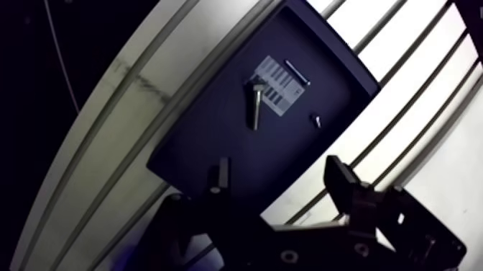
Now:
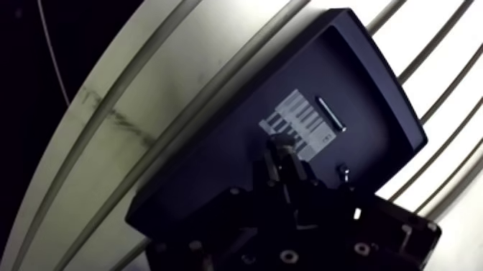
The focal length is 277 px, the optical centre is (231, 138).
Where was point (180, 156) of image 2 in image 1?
[189, 106]
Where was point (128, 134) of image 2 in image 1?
[149, 93]
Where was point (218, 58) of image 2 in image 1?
[216, 36]
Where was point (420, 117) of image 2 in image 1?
[379, 80]
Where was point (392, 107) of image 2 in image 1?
[346, 65]
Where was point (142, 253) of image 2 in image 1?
[155, 201]
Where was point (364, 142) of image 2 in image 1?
[330, 96]
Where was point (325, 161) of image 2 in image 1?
[300, 111]
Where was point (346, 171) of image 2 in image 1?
[317, 117]
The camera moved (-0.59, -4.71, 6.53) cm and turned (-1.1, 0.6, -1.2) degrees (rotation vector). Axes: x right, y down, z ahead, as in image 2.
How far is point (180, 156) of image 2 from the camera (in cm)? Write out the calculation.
In image 1: (189, 106)
Lens distortion: small
Corrected for the turn = (189, 106) rotated by (1.1, -0.6, 1.2) degrees = (187, 100)
Disparity in y = 100 - 156 = -56 px
Pixels from centre = 100 - 138 = -38 px
Depth = (focal length · move down - pixels from centre · move ahead) / disparity = (277 · (-4.71) - (-38) · 6.53) / (-56) = (-1304.67 - (-248.14)) / (-56) = -1056.53 / (-56) = 18.9 cm
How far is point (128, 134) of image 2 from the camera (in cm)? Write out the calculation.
In image 1: (149, 93)
Lens distortion: too large to triangulate
Estimated depth ≈ 19.3 cm
